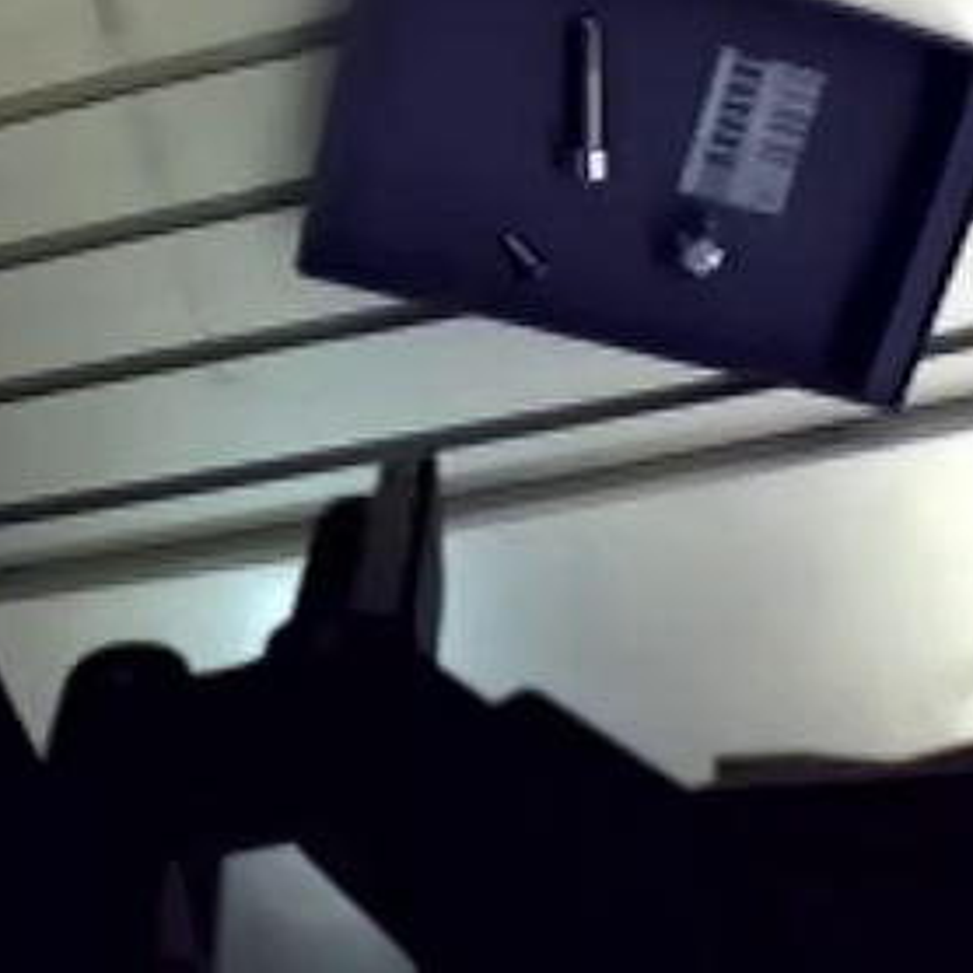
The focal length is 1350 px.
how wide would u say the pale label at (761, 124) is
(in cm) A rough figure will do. 4 centimetres.
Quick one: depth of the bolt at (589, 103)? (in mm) 419 millimetres.
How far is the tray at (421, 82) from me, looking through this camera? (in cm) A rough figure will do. 42 centimetres.
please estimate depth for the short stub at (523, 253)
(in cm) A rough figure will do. 44 centimetres.
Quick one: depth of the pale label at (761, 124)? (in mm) 433 millimetres.
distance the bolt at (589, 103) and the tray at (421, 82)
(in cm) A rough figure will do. 5 centimetres.
